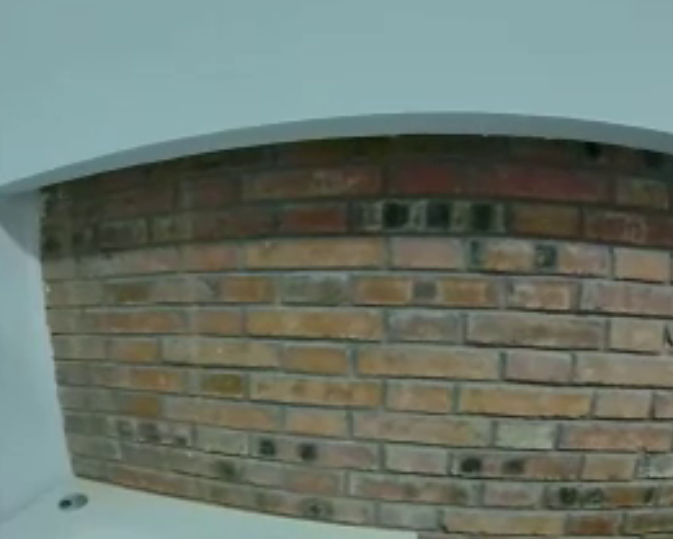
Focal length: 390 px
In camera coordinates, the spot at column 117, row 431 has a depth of 27.3 in.
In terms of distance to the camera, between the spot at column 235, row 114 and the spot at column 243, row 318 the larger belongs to the spot at column 243, row 318.
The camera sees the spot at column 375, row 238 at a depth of 25.5 in.
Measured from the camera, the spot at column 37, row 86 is 21.0 in away.
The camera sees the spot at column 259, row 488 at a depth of 26.0 in.
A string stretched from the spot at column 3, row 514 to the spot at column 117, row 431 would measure 13.0 in.
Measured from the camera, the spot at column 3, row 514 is 20.5 in away.
